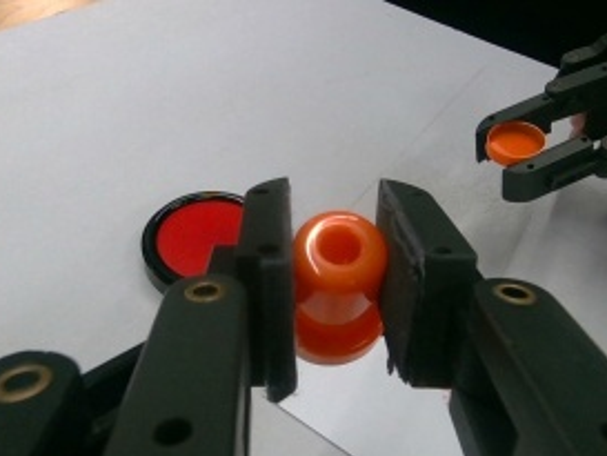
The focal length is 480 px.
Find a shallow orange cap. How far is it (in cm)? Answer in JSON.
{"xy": [514, 141], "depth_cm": 24.3}
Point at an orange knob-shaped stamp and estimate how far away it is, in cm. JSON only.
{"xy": [339, 292], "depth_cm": 9.4}
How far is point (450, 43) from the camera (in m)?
0.463
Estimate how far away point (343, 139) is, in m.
0.328
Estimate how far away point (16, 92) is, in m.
0.305
